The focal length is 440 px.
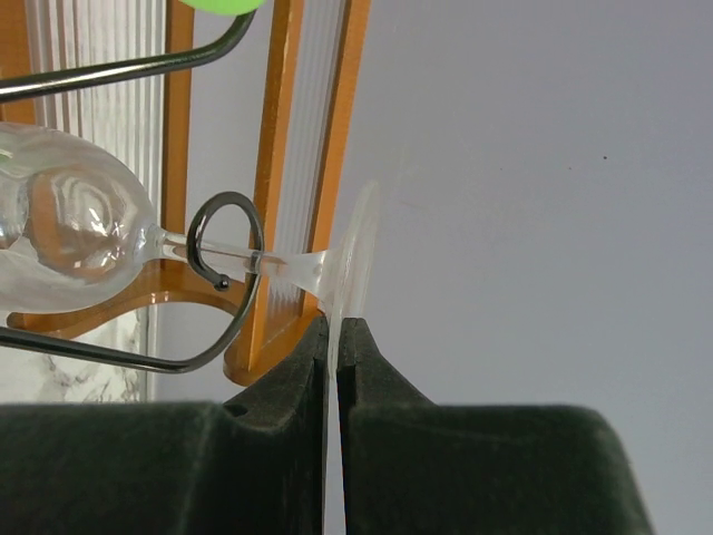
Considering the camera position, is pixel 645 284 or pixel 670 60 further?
pixel 645 284

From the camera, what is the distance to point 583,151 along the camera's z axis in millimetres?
416

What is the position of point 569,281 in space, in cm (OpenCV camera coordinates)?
(21.9, 1.2, 45.3)

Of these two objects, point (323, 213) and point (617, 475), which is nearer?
point (617, 475)

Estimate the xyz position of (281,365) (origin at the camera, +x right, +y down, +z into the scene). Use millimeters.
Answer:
(-18, 22, 100)

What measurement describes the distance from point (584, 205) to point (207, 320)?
0.495 metres

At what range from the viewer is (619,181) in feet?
1.355

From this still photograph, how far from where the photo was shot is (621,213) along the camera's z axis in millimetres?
420

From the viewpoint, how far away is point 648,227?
41.6 cm

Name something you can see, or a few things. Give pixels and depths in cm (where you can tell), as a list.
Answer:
- clear stemmed wine glass [78,230]
- orange-brown wooden slatted shelf [272,135]: 22.0 cm

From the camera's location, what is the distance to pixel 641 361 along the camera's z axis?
1.480 feet

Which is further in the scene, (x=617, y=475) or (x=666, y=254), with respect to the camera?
(x=666, y=254)

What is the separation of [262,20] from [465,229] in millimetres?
316

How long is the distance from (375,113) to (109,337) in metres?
0.432

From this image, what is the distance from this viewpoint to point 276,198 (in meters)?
0.244

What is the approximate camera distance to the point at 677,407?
17.78 inches

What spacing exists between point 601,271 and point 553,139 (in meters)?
0.141

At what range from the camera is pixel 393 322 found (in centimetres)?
53.0
